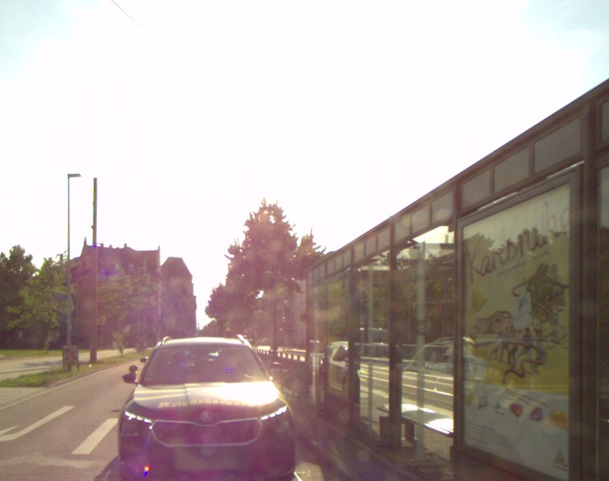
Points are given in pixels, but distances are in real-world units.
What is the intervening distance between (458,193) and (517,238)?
81 centimetres

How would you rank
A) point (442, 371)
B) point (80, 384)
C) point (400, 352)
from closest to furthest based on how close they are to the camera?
point (400, 352) → point (80, 384) → point (442, 371)

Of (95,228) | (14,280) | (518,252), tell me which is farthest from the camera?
(14,280)

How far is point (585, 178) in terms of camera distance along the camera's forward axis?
3202 mm

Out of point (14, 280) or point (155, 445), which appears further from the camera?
point (14, 280)

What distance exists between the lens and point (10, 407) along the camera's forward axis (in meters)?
10.5

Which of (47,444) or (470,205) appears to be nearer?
(470,205)

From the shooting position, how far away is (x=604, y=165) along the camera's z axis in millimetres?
3051

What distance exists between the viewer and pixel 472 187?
4.19m

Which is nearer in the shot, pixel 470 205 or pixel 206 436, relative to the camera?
pixel 206 436

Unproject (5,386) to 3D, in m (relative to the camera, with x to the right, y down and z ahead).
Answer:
(-9.56, 4.50, 13.99)

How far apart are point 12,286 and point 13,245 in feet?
20.5

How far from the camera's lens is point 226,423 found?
425 centimetres

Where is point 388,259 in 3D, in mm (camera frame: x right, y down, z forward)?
(824, 238, 5765)

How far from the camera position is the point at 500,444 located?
3555mm

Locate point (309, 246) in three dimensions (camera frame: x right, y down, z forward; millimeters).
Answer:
(0, 264, 16971)

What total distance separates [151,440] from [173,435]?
202mm

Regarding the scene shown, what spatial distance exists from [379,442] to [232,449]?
103 inches

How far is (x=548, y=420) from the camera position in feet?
10.4

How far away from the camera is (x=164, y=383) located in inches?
278

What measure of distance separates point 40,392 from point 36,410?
13.5 feet

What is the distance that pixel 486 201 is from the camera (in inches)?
163

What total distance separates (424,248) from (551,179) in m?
1.62
